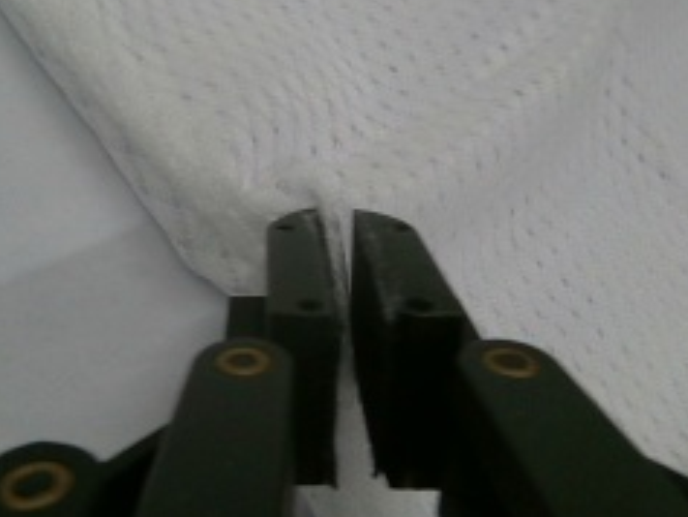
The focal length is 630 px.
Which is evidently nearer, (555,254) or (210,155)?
(210,155)

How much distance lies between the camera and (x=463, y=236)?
14.1cm

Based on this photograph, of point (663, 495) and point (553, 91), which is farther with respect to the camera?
point (553, 91)

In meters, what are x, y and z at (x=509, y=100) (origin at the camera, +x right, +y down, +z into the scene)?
(0.040, -0.039, 0.160)

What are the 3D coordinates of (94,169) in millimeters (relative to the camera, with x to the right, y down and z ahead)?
(-43, -15, 105)

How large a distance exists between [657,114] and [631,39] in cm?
2.5

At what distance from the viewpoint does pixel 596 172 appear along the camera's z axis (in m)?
0.174

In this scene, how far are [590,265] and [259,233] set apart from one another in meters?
0.089

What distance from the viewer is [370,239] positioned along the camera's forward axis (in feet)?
0.318

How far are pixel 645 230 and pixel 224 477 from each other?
0.150 meters

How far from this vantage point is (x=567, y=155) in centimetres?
17.1

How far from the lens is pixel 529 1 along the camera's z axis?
0.183 metres

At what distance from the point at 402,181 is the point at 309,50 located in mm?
37

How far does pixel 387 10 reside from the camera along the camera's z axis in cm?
16.2

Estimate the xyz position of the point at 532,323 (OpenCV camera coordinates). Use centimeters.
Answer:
(4.0, 1.4, 13.9)

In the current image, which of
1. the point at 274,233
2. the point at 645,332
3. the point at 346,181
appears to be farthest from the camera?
the point at 645,332

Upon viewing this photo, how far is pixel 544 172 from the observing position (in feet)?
0.538

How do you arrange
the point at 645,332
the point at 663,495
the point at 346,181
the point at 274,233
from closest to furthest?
the point at 663,495, the point at 274,233, the point at 346,181, the point at 645,332

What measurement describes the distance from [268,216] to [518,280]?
64mm

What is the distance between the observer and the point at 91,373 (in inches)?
4.02

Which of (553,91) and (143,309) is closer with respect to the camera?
(143,309)

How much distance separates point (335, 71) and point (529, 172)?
5.5 cm

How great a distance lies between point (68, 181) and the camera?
0.365 feet
